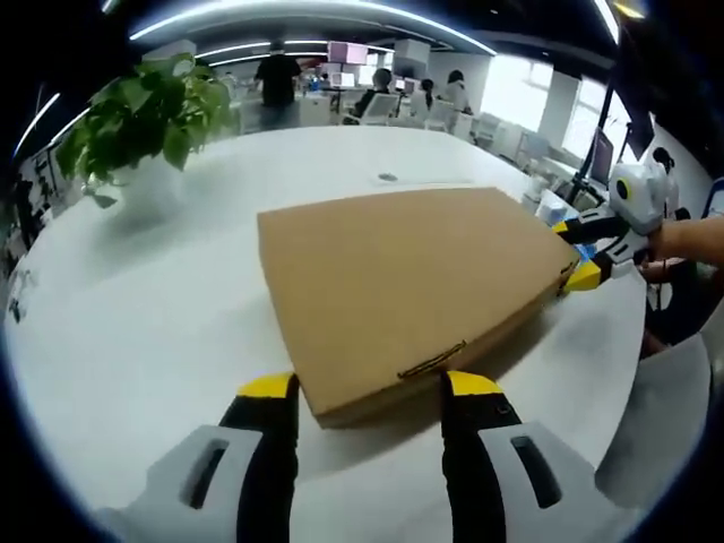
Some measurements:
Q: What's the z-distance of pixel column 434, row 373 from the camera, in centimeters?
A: 10.8 centimeters
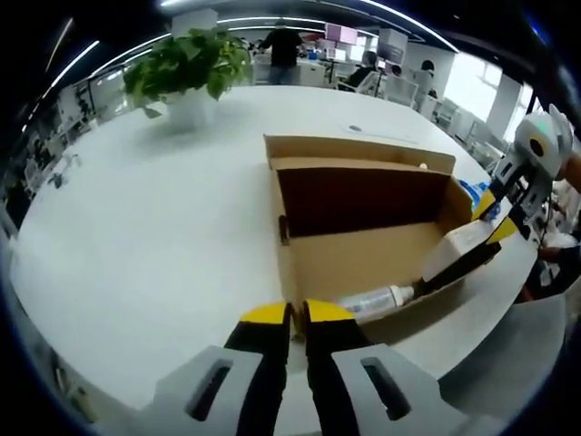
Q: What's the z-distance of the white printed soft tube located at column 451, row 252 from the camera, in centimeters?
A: 13.5 centimeters
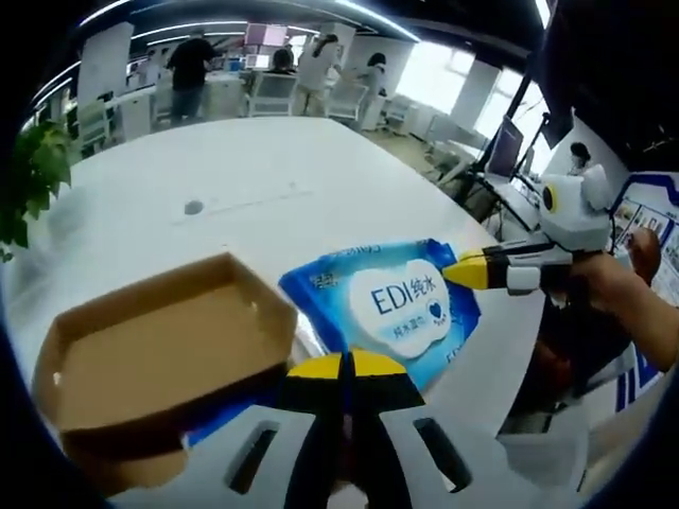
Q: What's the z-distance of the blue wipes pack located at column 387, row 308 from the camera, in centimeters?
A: 14.9 centimeters
